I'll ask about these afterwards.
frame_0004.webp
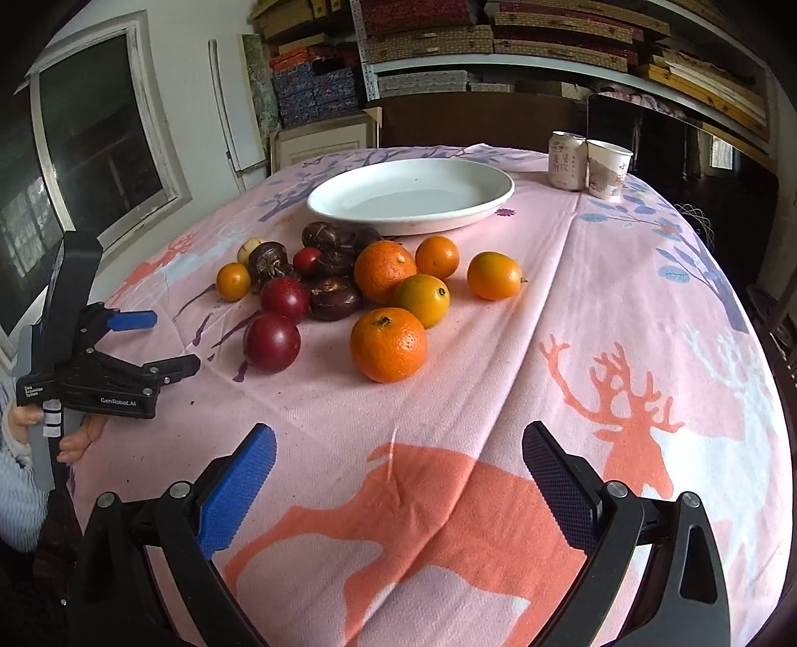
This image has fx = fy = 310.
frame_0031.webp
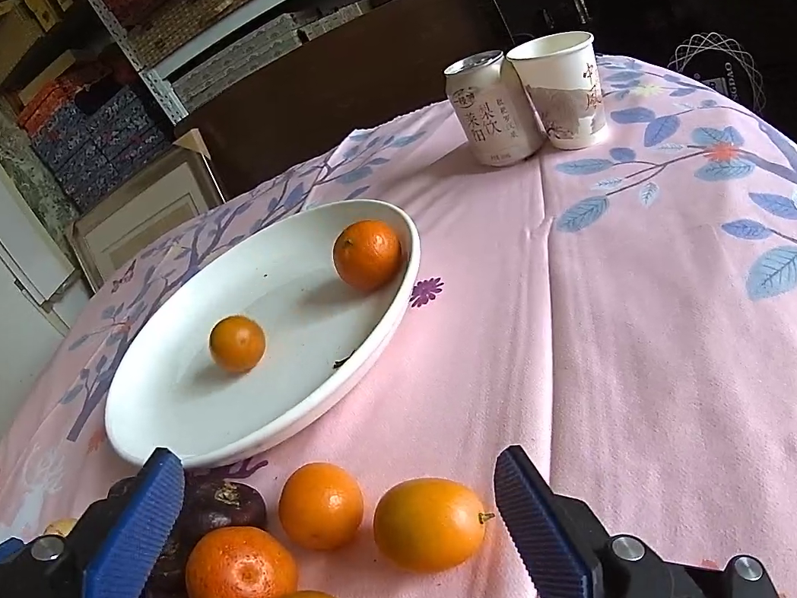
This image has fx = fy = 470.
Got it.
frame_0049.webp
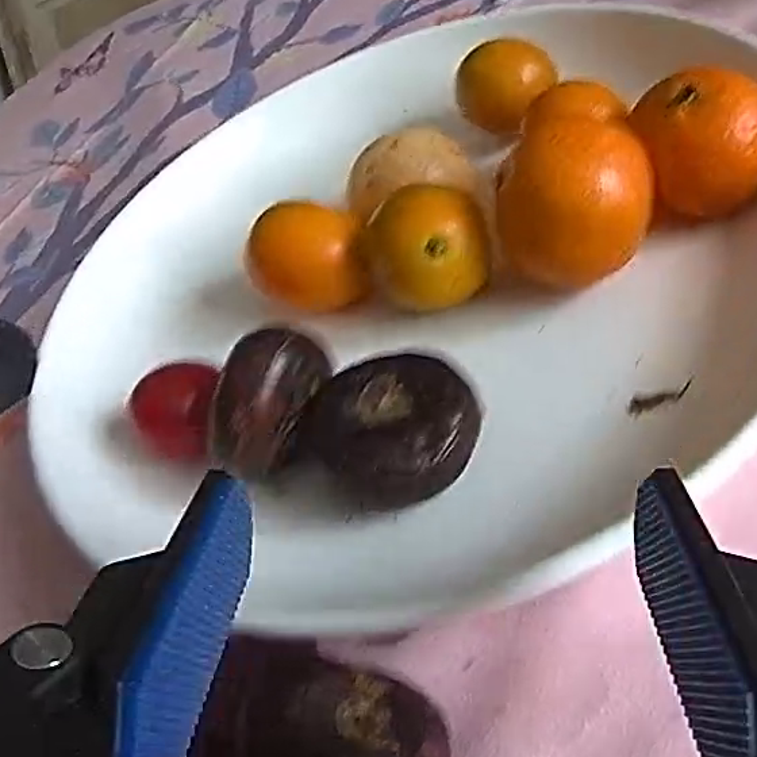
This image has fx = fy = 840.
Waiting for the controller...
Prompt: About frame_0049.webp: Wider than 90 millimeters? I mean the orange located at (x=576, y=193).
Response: no

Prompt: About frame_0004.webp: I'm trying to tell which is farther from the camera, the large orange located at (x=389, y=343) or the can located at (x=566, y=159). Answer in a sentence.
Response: Ranking the large orange located at (x=389, y=343) and the can located at (x=566, y=159) by depth, the farther comes out as the can.

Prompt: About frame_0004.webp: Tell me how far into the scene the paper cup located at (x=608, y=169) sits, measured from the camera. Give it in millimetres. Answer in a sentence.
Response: In camera coordinates, the paper cup located at (x=608, y=169) has a depth of 307 millimeters.

